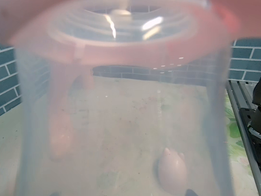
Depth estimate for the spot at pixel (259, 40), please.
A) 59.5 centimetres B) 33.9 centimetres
A) 59.5 centimetres
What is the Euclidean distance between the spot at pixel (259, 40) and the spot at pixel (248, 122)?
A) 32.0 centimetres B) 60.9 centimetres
A) 32.0 centimetres
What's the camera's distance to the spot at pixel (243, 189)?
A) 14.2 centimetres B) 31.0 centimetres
B) 31.0 centimetres
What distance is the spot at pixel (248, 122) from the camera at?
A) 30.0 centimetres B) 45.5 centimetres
B) 45.5 centimetres
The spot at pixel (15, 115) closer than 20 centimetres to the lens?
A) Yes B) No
B) No
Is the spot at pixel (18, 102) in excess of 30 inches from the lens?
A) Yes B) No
B) No
